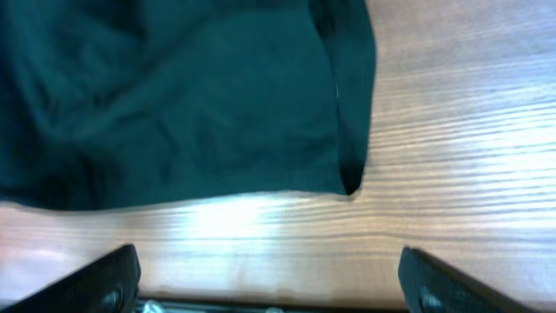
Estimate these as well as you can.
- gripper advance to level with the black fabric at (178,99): 177 mm
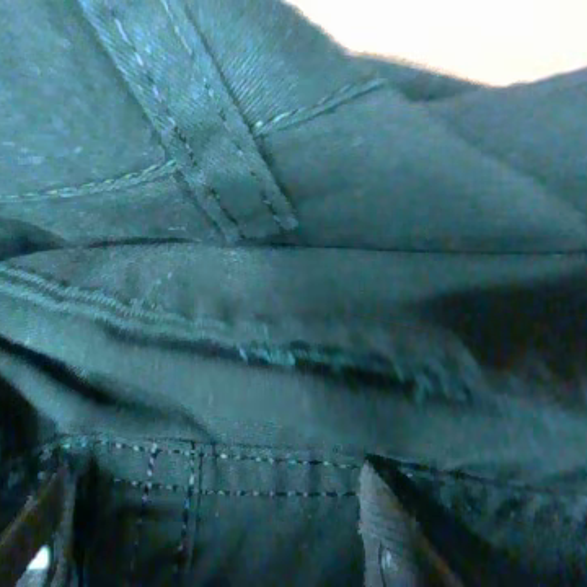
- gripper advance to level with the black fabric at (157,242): 39 mm
